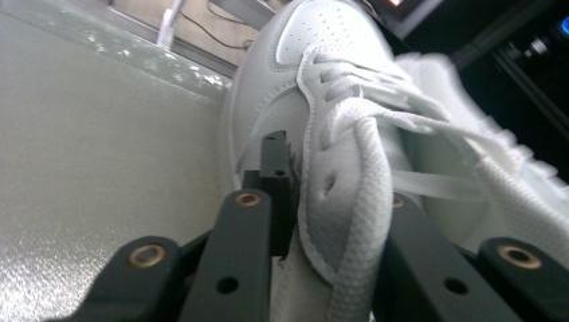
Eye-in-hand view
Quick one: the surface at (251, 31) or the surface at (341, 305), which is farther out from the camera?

surface at (251, 31)

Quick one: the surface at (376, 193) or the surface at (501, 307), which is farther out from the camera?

surface at (376, 193)

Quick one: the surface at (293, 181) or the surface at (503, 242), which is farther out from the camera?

surface at (293, 181)

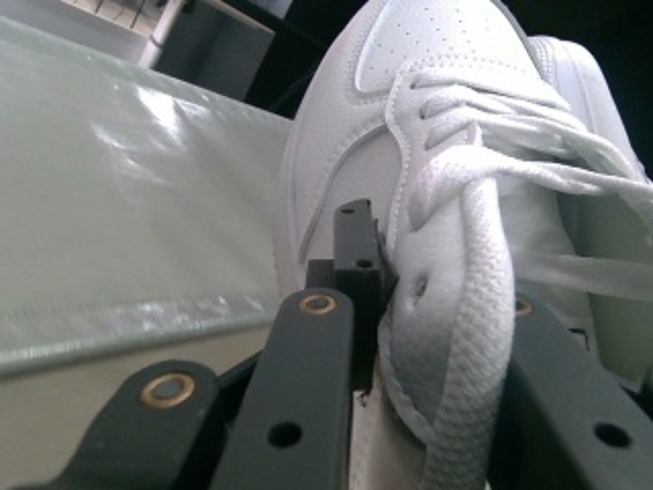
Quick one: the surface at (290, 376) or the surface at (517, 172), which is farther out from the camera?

surface at (517, 172)

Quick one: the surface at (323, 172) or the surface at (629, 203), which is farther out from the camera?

surface at (323, 172)

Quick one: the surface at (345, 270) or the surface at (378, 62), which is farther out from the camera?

surface at (378, 62)

